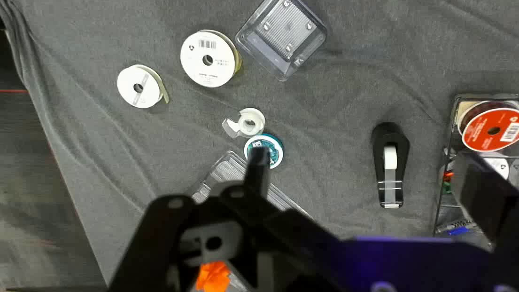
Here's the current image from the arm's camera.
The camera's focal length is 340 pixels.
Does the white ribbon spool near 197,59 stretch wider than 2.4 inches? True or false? true
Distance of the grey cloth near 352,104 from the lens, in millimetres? 647 millimetres from the camera.
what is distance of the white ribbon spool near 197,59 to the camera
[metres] Estimated at 0.629 metres.
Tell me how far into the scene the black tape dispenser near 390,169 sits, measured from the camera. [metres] The camera is 0.613 metres from the black tape dispenser near 390,169.
